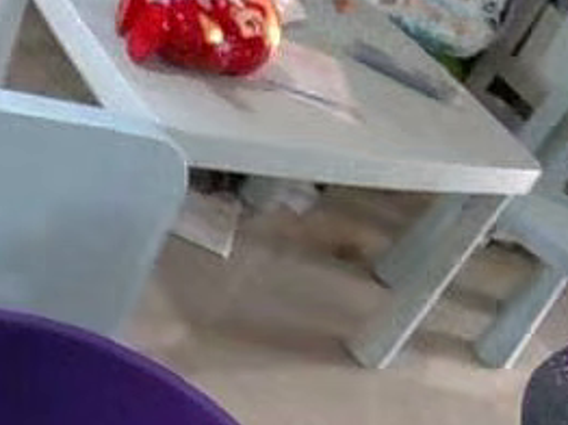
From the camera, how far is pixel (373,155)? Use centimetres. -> roughly 107.8 centimetres
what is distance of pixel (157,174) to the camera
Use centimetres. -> roughly 51.1 centimetres
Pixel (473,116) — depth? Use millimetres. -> roughly 1383 millimetres
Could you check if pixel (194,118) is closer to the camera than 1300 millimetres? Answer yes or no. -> yes
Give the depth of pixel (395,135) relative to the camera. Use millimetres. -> roughly 1167 millimetres
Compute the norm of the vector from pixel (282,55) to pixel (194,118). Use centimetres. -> roughly 29.4 centimetres
